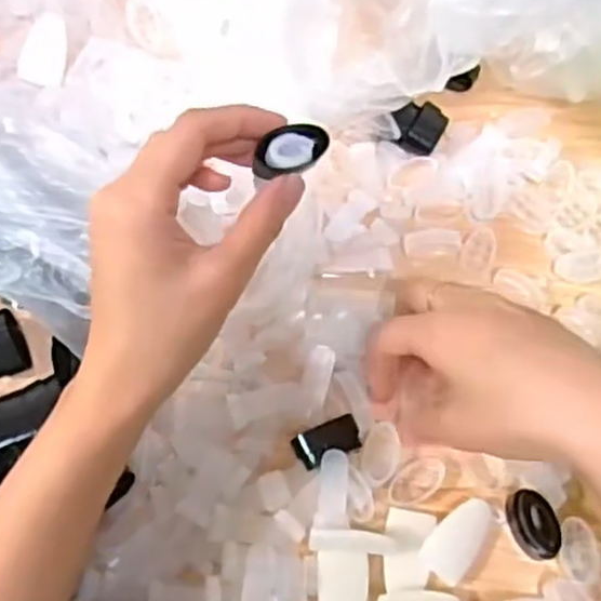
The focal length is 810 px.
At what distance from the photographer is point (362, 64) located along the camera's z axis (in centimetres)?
41.9

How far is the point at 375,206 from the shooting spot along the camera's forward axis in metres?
0.474

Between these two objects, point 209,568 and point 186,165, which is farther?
point 209,568

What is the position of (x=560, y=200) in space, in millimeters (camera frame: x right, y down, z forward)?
(155, -60, 489)

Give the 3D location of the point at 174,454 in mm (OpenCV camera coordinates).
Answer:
(-62, 76, 401)

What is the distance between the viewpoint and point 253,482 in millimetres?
407

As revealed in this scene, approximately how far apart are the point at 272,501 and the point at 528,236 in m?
0.214

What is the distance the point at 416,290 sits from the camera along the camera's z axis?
15.97 inches

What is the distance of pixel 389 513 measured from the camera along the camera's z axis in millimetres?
408

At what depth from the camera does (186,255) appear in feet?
1.061

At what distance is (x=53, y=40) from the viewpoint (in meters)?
0.477

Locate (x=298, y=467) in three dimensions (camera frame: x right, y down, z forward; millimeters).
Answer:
(-1, 84, 411)

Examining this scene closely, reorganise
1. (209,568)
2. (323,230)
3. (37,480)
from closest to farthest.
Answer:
(37,480)
(209,568)
(323,230)

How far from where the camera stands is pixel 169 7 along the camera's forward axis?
50.4 centimetres

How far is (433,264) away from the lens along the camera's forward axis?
0.461m

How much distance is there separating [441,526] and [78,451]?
18.5 centimetres

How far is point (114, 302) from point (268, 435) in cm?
12.7

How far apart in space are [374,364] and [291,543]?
0.315 ft

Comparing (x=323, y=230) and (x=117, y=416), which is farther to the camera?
(x=323, y=230)

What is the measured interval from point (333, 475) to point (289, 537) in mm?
37

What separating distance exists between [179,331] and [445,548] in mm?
177

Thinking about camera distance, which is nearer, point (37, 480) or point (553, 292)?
point (37, 480)

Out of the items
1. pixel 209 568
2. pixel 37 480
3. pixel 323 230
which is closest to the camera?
pixel 37 480
